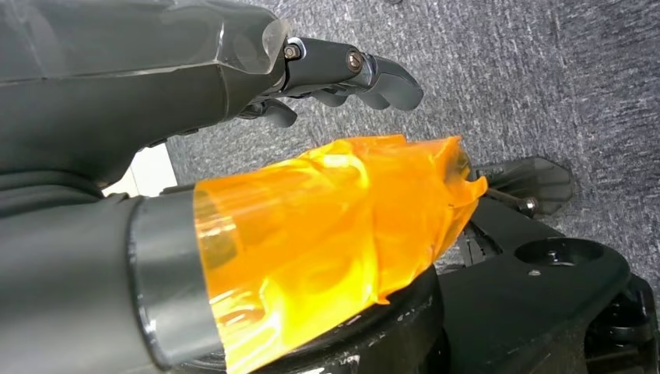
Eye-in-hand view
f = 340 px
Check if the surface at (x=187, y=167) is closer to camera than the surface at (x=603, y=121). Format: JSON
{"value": false}
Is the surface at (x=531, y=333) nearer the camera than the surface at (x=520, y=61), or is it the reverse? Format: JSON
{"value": "surface at (x=531, y=333)"}
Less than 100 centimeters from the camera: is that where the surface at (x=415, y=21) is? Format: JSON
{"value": true}
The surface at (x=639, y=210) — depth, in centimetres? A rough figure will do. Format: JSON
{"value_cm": 42}
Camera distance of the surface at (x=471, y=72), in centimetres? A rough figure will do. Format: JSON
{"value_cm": 48}
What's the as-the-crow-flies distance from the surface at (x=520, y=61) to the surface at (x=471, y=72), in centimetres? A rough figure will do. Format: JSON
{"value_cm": 6}
